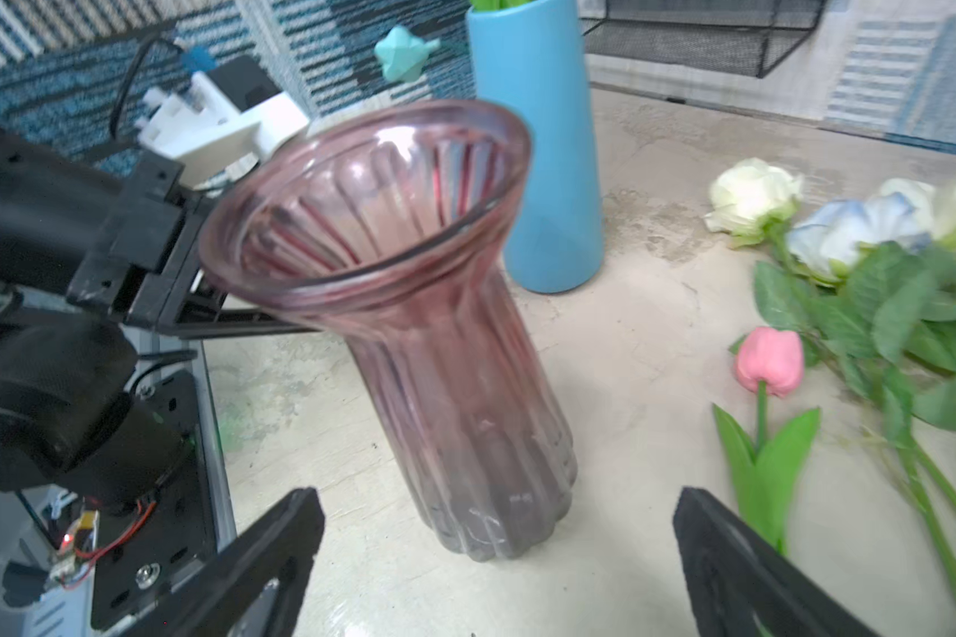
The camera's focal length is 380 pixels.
> Side of the pink tulip with respect to the end effector: left or right? Answer in a sentence.
The lateral correction needed for the pink tulip is to the right.
> What's the z-distance of the pink tulip from the camera? No need to be exact. Answer in a sentence.
The camera depth at the pink tulip is 249 millimetres.
